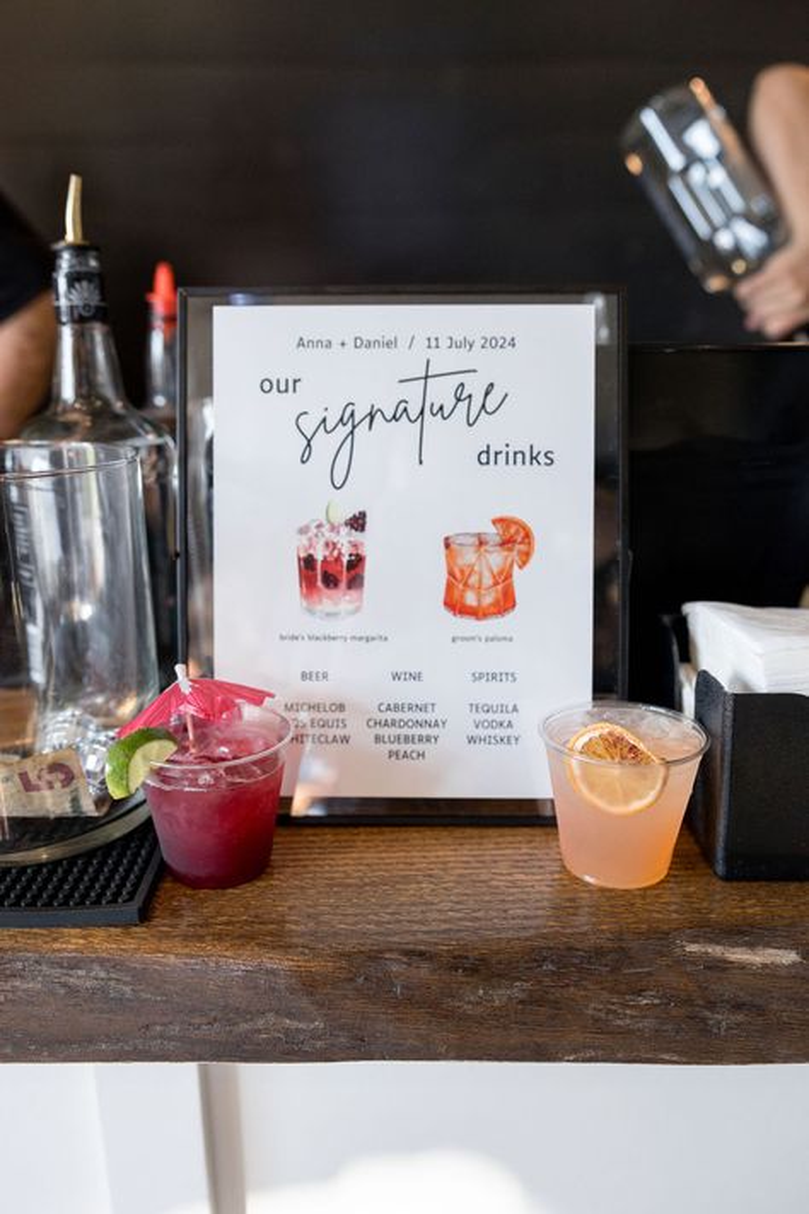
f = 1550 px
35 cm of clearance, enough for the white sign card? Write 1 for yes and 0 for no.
1

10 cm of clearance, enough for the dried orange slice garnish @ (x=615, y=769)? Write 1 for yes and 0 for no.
1

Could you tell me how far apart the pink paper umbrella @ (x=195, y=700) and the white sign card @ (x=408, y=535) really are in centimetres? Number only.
15.4

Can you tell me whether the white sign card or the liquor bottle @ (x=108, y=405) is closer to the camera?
white sign card

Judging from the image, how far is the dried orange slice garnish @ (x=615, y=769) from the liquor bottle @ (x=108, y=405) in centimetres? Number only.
44.5

